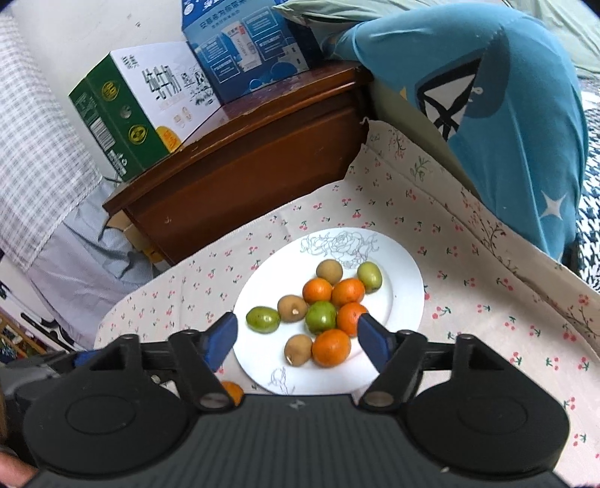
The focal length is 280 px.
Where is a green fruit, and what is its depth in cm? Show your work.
Pixel: (263, 319)
Endpoints: (246, 314), (279, 325)
Size in the image = √((279 - 246)² + (325 - 314)²) = 35 px
Real size ≈ 3.5 cm
Distance from the camera = focal length × real size / size in the image = 280 × 3.5 / 35 = 28.0 cm
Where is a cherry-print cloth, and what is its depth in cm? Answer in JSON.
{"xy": [490, 285], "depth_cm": 20.9}
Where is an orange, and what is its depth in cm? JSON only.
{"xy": [332, 346], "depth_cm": 21.8}
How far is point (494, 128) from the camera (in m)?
0.134
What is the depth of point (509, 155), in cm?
13.2
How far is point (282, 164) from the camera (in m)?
0.422
